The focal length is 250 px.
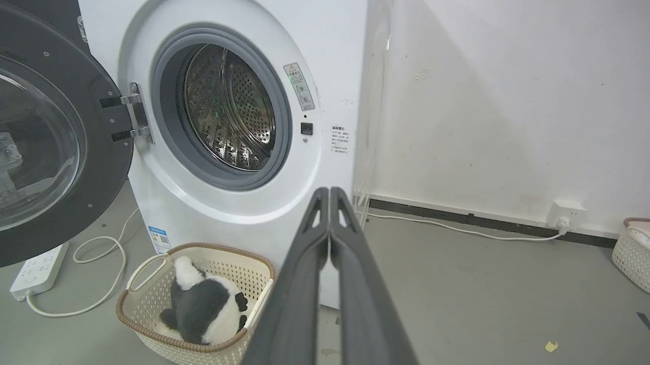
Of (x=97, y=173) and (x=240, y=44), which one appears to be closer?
(x=240, y=44)

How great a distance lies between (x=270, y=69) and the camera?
0.433m

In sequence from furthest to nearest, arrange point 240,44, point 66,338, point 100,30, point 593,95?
point 593,95 > point 66,338 > point 100,30 > point 240,44

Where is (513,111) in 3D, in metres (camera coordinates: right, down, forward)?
(0.598, -0.217, 0.773)

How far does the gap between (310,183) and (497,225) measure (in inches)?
32.86

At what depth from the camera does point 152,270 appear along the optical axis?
1.895 ft

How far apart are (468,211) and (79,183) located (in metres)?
1.151

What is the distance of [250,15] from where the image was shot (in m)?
0.401

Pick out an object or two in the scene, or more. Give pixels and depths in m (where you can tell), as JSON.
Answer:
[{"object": "wall socket", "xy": [564, 210], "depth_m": 0.814}, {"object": "white power strip", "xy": [37, 271]}]

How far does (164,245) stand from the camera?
73.3 centimetres

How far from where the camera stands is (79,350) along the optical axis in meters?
0.534

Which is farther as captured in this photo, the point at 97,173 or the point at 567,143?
the point at 567,143

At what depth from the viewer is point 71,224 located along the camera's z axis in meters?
0.500

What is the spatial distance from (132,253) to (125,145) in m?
0.468

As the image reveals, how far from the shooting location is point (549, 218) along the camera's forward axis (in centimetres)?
86.3

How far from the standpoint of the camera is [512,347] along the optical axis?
1.846ft

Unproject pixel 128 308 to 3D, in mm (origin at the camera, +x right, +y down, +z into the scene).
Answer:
(-409, 268, 503)

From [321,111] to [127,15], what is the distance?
419mm
